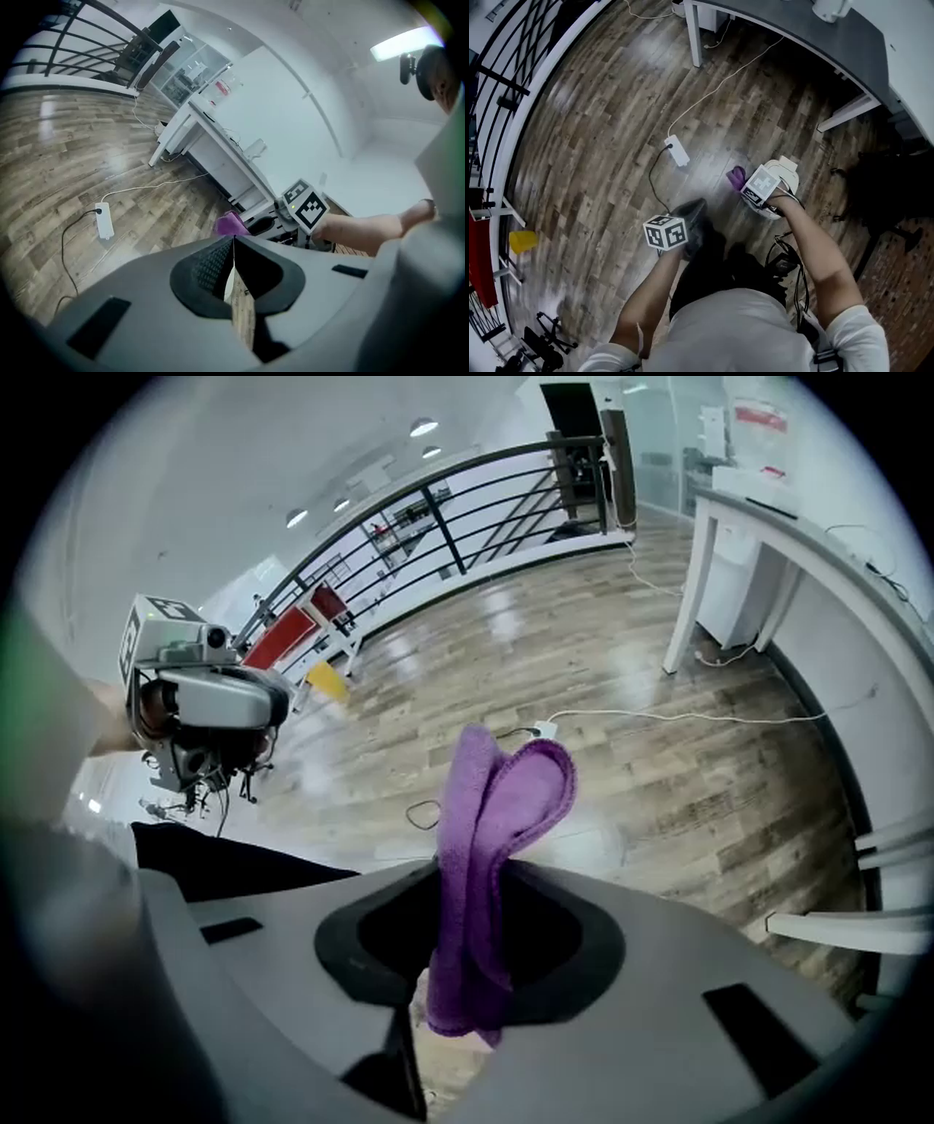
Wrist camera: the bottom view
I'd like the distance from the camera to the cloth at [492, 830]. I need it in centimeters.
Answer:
About 9.7 centimeters.
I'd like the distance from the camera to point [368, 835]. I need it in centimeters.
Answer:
About 98.0 centimeters.
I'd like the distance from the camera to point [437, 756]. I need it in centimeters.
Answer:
About 103.4 centimeters.
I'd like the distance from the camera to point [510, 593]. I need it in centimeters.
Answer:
About 148.9 centimeters.
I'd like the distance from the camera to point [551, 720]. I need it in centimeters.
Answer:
About 89.7 centimeters.
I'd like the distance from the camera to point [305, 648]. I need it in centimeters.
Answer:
About 218.8 centimeters.
